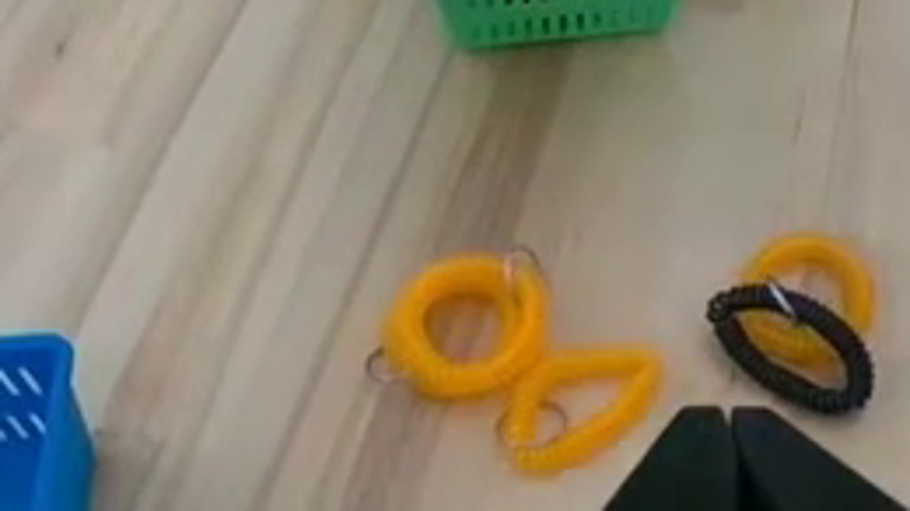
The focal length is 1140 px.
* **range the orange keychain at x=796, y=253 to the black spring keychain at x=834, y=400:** 6.2 cm
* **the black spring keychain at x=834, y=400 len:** 6.2 cm
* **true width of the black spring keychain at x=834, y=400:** 3.5 cm
